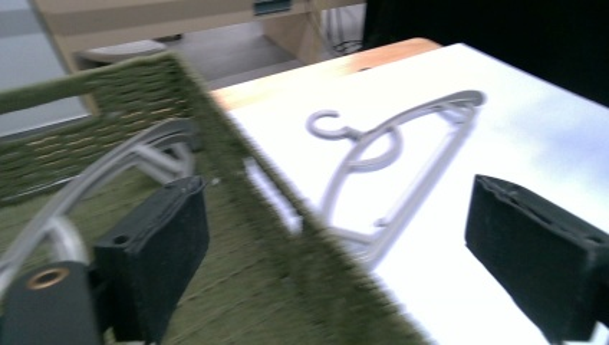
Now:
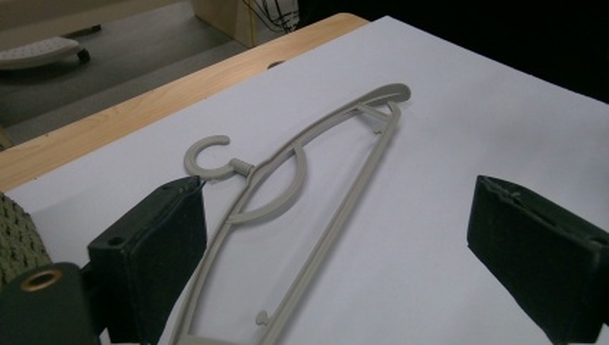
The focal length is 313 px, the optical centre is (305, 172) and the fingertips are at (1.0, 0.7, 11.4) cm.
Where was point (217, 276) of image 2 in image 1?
[339, 196]
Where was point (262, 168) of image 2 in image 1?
[368, 135]
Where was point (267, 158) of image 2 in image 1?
[372, 129]
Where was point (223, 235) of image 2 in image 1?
[343, 172]
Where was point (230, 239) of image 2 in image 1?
[348, 176]
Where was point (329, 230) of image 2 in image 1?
[424, 181]
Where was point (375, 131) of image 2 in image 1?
[457, 122]
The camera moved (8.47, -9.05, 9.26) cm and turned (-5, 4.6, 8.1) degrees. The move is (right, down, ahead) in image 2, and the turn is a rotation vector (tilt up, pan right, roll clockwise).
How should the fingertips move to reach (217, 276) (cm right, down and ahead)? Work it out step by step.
In image 1: (339, 196)
Lens distortion: small
Corrected for the turn = (339, 196) rotated by (5, -4.6, -8.1) degrees = (315, 165)
Disparity in y = 165 − 276 = -111 px
Pixels from centre = 165 − 172 = -7 px
Depth = (focal length × move down − pixels from centre × move ahead) / disparity = (313 × (-9.05) − (-7) × 9.26) / (-111) = (-2832.65 − (-64.82)) / (-111) = -2767.83 / (-111) = 24.9 cm
Right of the camera = (x − centre x) × depth / focal length = (217 − 305) × 24.9 / 313 = -7.0 cm
Down from the camera = (y − centre y) × depth / focal length = (276 − 172) × 24.9 / 313 = 8.3 cm
Offset = (right, down, depth) − fingertips = (-7.0, 8.3, 24.9) − (1.0, 0.7, 11.4) = (-8.0, 7.6, 13.5) cm
Would closing now pinch that exact spot? no
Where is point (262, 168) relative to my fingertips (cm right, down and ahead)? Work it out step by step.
In image 1: (368, 135)
Lens distortion: small
Corrected for the turn = (368, 135) rotated by (5, -4.6, -8.1) degrees = (335, 101)
Disparity in x = 335 − 262 = 73 px
Pixels from centre = 335 − 305 = 30 px
Depth = (focal length × move right − pixels from centre × move ahead) / disparity = (313 × 8.47 − 30 × 9.26) / 73 = (2651.11 − 277.8) / 73 = 2373.31 / 73 = 32.5 cm
Right of the camera = (x − centre x) × depth / focal length = (262 − 305) × 32.5 / 313 = -4.5 cm
Down from the camera = (y − centre y) × depth / focal length = (168 − 172) × 32.5 / 313 = -0.4 cm
Offset = (right, down, depth) − fingertips = (-4.5, -0.4, 32.5) − (1.0, 0.7, 11.4) = (-5.5, -1.1, 21.1) cm
Would closing now pinch that exact spot? no
